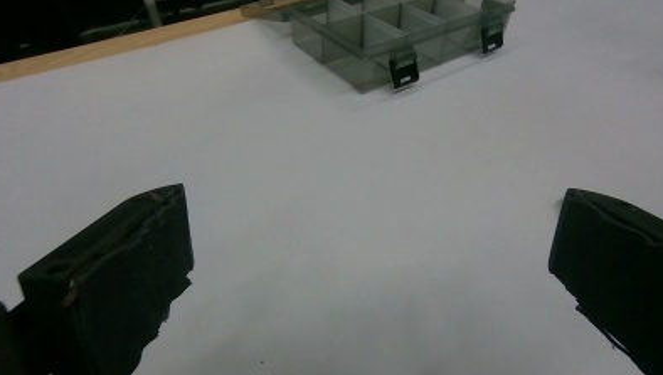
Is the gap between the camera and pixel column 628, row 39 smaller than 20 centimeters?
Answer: nope
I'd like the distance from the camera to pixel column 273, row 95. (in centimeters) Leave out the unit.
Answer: 32.6
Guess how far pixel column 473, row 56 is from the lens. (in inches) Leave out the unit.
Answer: 14.5
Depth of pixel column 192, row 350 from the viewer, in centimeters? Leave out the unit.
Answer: 17.7
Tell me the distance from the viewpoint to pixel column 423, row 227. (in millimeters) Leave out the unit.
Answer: 224
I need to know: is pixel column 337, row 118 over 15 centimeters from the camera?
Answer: yep
